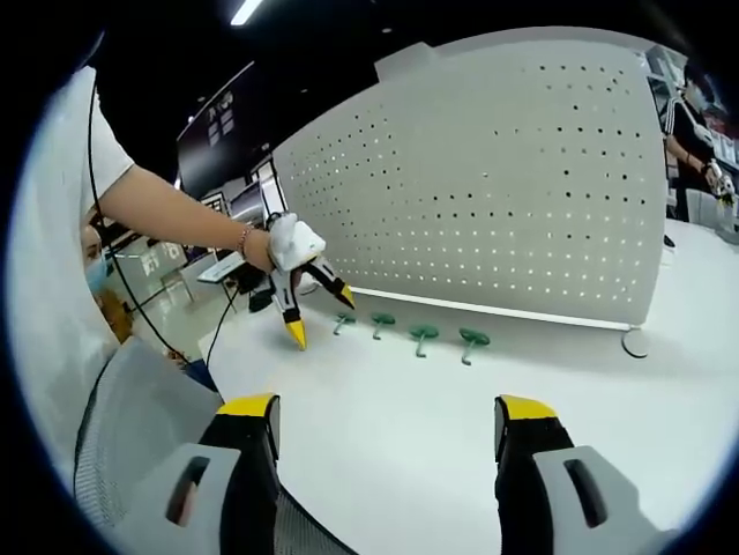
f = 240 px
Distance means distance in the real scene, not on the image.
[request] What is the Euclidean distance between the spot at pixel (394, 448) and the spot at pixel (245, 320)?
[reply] 51.1 cm
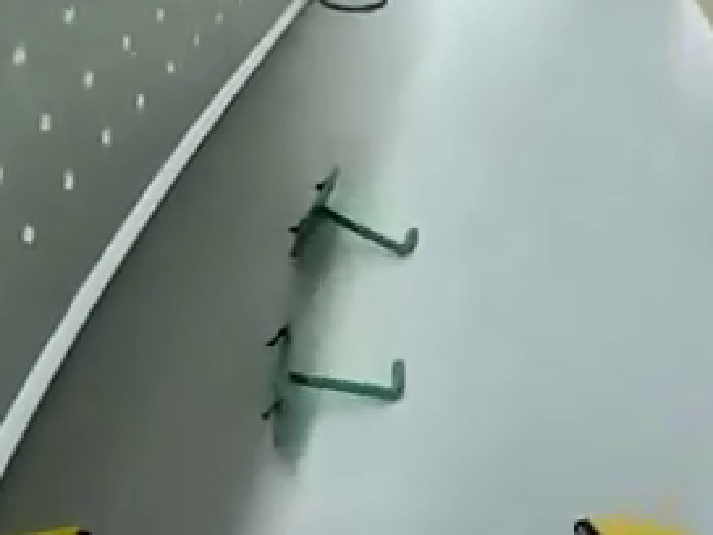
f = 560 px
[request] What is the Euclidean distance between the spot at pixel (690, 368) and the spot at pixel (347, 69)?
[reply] 24.0 cm
